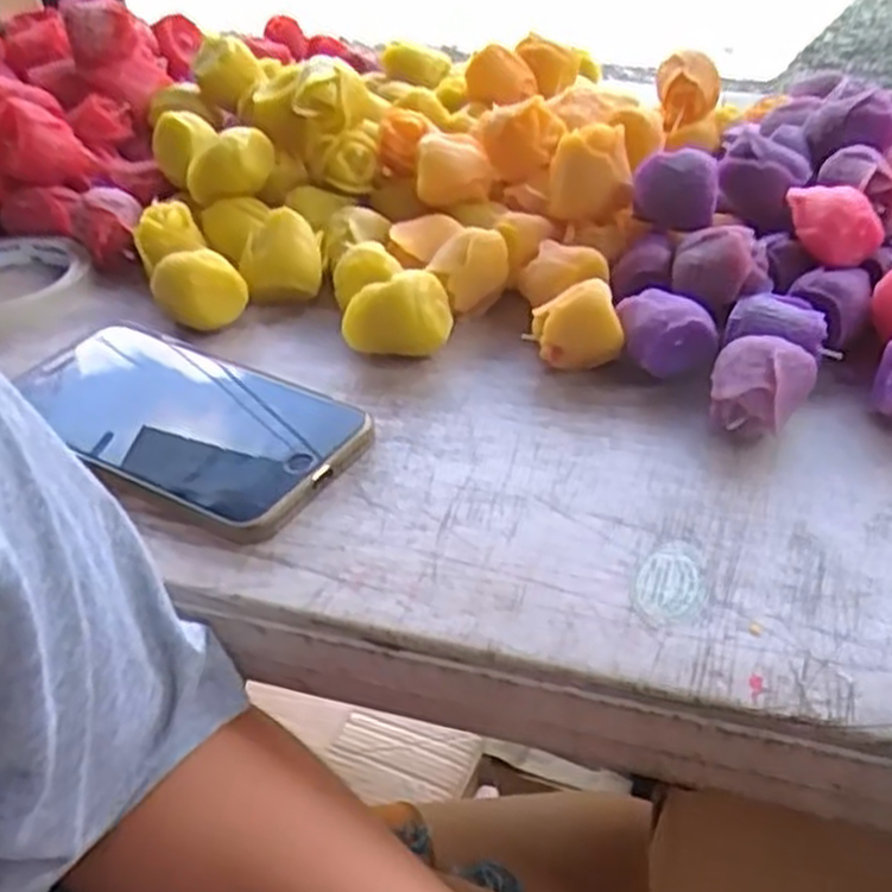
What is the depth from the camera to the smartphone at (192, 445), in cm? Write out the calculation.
Edges: (27, 373), (324, 484)
Real span parallel to the image plane ≈ 13.5 cm
Apparent span = sqrt((324 - 27)^2 + (484 - 373)^2) = 317 px
Focal length ≈ 910 px
Distance = focal length * real span / apparent span = 910 * 13.5 / 317 = 38.8 cm
